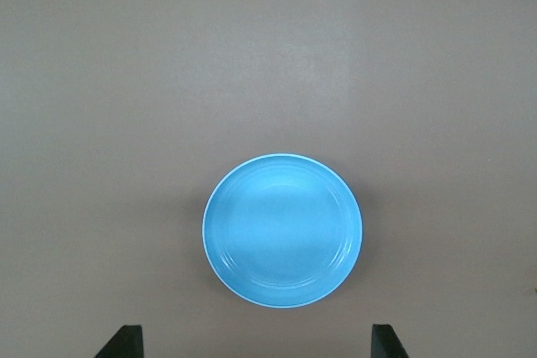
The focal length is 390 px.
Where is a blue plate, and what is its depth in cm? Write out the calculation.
Position in the image: (283, 221)
Edges: (203, 231), (361, 231)
Size in the image = 361 - 203 = 158 px
Actual size ≈ 19.6 cm
Depth = focal length · actual size / size in the image = 390 · 19.6 / 158 = 48.4 cm
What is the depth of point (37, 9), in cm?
46.2
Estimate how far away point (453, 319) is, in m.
0.524
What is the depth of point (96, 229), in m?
0.506
